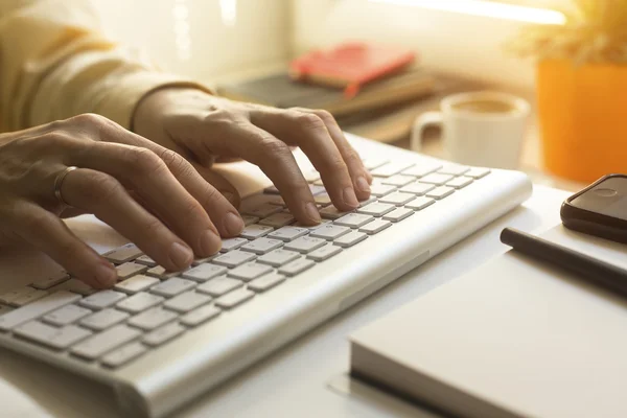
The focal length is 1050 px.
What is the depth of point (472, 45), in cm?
102.0
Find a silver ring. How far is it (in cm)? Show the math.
Location: (60, 184)
Edge pixels: (59, 201), (66, 167)
Apparent span = √((66 - 59)² + (201 - 167)²) = 35 px
True span ≈ 1.8 cm
Distance from the camera = focal length · true span / apparent span = 1050 · 1.8 / 35 = 54.0 cm
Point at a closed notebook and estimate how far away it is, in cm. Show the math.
Location: (330, 96)
Edge pixels: (219, 94), (433, 88)
Apparent span = √((433 - 219)² + (94 - 88)²) = 214 px
True span ≈ 19.2 cm
Distance from the camera = focal length · true span / apparent span = 1050 · 19.2 / 214 = 94.2 cm
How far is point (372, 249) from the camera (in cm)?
54.2
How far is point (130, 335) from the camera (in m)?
0.480
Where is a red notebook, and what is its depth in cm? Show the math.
Location: (350, 65)
Edge pixels: (289, 71), (415, 57)
Apparent span = √((415 - 289)² + (71 - 57)²) = 127 px
True span ≈ 11.7 cm
Distance from the camera = focal length · true span / apparent span = 1050 · 11.7 / 127 = 96.7 cm
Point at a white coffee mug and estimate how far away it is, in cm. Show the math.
Location: (479, 129)
Edge pixels: (413, 128), (526, 130)
Apparent span = √((526 - 413)² + (130 - 128)²) = 113 px
True span ≈ 9.0 cm
Distance from the camera = focal length · true span / apparent span = 1050 · 9.0 / 113 = 83.6 cm
